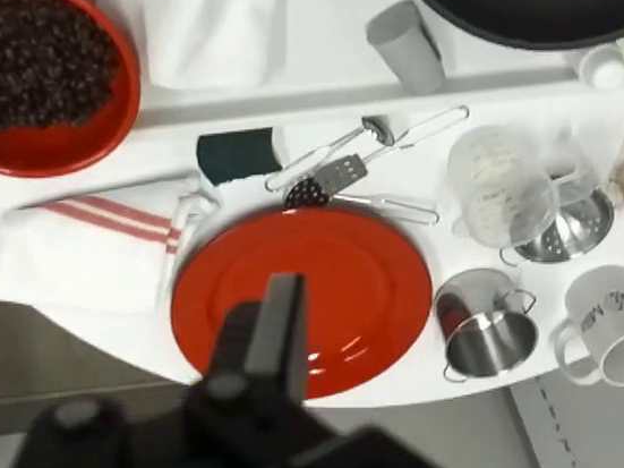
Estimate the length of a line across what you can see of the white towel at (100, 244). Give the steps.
True size: about 10.6 cm
Endpoints: (91, 194), (114, 312)
Apparent size = sqrt((114 - 91)^2 + (312 - 194)^2) = 120 px
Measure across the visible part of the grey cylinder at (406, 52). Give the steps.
True size: about 7.4 cm
Endpoints: (385, 10), (427, 94)
Apparent size = sqrt((427 - 385)^2 + (94 - 10)^2) = 94 px
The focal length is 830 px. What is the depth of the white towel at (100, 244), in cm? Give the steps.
Depth = focal length * true size / apparent size = 830 * 10.6 / 120 = 73.3 cm
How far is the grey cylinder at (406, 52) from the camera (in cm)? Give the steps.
Depth = focal length * true size / apparent size = 830 * 7.4 / 94 = 65.3 cm
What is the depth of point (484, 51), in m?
0.688
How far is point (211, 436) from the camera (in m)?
0.106
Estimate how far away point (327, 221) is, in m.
0.748
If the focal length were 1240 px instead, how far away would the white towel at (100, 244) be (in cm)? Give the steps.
Depth = focal length * true size / apparent size = 1240 * 10.6 / 120 = 109.5 cm
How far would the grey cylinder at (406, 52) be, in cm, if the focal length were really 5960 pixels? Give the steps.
Depth = focal length * true size / apparent size = 5960 * 7.4 / 94 = 469.2 cm
